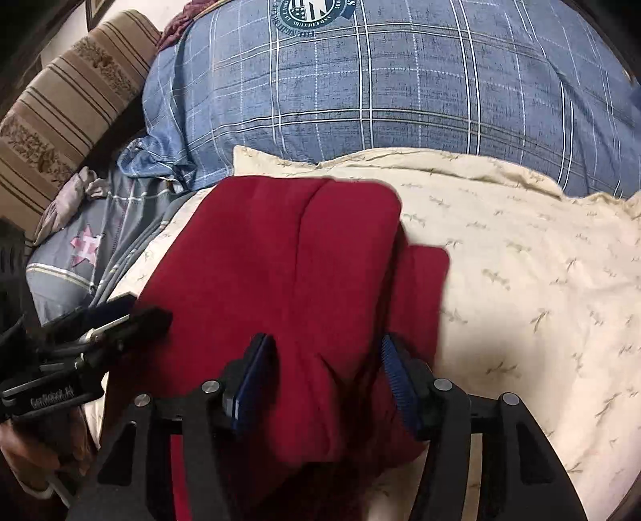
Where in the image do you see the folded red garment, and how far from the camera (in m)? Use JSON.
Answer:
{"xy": [281, 261], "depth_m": 0.155}

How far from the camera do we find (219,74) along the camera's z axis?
340 millimetres

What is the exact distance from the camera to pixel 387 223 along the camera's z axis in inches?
5.39

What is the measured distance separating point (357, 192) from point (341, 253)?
0.169 ft

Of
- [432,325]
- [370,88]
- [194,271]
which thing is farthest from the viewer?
[370,88]

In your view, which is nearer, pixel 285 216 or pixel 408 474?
pixel 408 474

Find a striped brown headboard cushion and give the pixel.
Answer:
(68, 104)

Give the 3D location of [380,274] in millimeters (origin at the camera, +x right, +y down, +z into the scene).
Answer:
(29, 2, 124)

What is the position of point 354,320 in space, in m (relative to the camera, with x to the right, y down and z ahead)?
(0.014, 0.022, 0.112)

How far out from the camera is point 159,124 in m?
0.430

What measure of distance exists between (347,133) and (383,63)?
0.424ft

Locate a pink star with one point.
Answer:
(84,245)

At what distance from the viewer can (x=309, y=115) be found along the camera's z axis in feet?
1.086

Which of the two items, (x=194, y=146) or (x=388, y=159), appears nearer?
(x=388, y=159)

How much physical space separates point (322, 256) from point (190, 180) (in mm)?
497

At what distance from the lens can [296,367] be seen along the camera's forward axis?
10.7cm

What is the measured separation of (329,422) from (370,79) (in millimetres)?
394

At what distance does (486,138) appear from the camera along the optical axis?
9.74 inches

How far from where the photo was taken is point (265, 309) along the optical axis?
0.136 meters

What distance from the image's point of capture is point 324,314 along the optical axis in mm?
119
